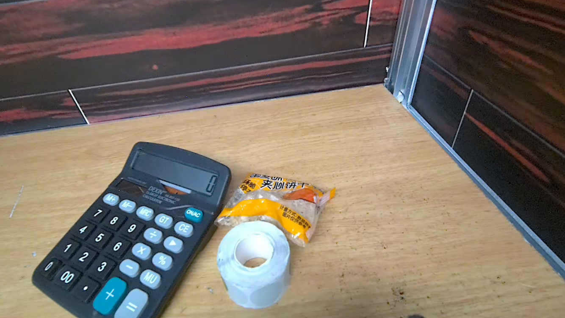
Operator: Sliding the black calculator away from the tape roll? Push it left or right, as the camera sees it?
Robot: left
Operator: Which side of the frame, left or right, would you cut away to lose the tape roll while keeping the black calculator?
Robot: right
